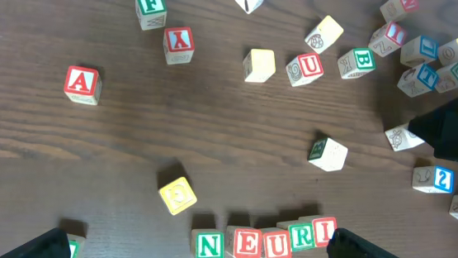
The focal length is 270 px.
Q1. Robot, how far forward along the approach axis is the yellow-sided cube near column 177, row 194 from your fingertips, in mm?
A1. The yellow-sided cube near column 177, row 194 lies ahead of the gripper tips, along the gripper axis, by 159 millimetres.

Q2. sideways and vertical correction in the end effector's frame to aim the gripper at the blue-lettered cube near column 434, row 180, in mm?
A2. The sideways and vertical offset from the gripper's axis to the blue-lettered cube near column 434, row 180 is 308 millimetres to the right and 115 millimetres down.

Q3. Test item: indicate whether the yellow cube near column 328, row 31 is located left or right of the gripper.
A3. Measured against the claw, the yellow cube near column 328, row 31 lies right.

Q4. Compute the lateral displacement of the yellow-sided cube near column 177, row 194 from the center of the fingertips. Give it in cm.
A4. The lateral move that lines the hand up with the yellow-sided cube near column 177, row 194 is 2.0 centimetres to the left.

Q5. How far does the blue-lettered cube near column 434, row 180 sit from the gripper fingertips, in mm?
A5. The blue-lettered cube near column 434, row 180 sits 396 millimetres from the gripper's fingertips.

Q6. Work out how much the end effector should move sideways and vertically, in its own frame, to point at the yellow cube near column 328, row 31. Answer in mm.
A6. In the tool frame, pointing the fingers straight at the yellow cube near column 328, row 31 calls for a shift of 172 millimetres to the right and 57 millimetres up.

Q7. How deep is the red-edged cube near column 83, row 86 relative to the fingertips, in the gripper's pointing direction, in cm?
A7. Along the gripper's pointing direction, the red-edged cube near column 83, row 86 lies ahead of the fingertips by 20.7 centimetres.

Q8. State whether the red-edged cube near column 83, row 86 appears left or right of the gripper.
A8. The lateral correction needed for the red-edged cube near column 83, row 86 is to the left.

